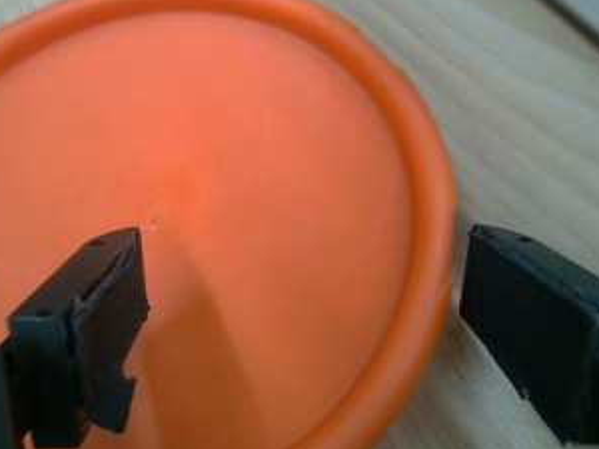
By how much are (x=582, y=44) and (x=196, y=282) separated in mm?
138

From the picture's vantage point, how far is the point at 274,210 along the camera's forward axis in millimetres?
103

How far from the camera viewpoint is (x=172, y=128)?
11.9 cm

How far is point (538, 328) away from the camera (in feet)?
0.24

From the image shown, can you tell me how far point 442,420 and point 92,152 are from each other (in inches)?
4.41

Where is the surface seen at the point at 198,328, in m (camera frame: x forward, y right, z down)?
(0.093, -0.022, 0.022)

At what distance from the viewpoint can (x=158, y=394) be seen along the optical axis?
0.09m

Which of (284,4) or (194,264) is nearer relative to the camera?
(194,264)

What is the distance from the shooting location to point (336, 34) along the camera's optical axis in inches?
4.83

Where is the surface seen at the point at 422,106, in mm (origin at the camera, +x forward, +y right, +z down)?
(110, 30, -29)

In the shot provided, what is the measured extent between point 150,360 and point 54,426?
1.21 inches

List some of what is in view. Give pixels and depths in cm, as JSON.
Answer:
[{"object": "orange plate", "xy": [244, 180], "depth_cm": 10.9}]

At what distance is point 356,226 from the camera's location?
101 millimetres

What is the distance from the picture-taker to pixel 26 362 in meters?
0.06

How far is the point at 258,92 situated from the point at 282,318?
66mm

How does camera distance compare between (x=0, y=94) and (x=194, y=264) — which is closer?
(x=194, y=264)

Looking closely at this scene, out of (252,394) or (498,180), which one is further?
(498,180)

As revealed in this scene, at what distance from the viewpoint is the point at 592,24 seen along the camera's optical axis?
0.14 meters
